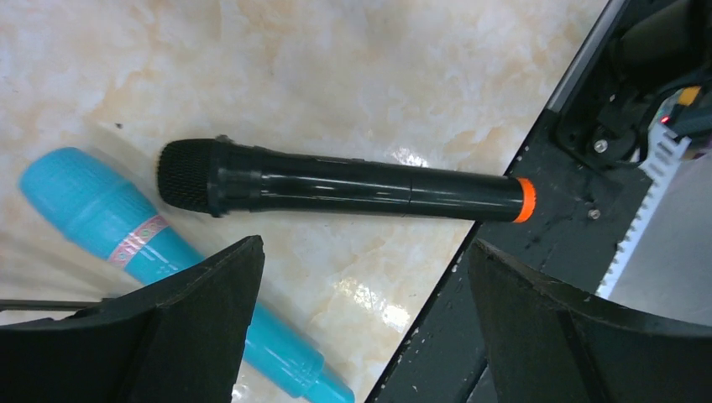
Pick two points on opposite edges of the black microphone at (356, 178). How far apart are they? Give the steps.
Actual size ≈ 24.1 cm
Endpoints: (157, 175), (530, 181)
Apparent size = sqrt((530 - 157)^2 + (181 - 175)^2) = 373 px
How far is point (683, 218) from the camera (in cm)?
31.1
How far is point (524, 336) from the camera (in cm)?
9.7
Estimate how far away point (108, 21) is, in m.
0.234
